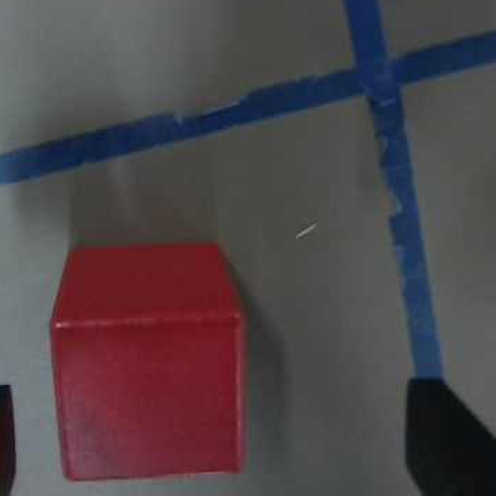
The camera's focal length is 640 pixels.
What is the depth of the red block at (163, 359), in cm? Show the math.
Actual size ~ 4.8 cm
Opposite edges: (53, 365), (244, 355)
Size in pixels = sqrt((244 - 53)**2 + (365 - 355)**2) = 191 px
Distance = focal length * actual size / size in pixels = 640 * 4.8 / 191 = 16.1 cm
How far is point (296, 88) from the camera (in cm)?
19.5
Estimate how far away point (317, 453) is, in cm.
22.9
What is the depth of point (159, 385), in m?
0.164
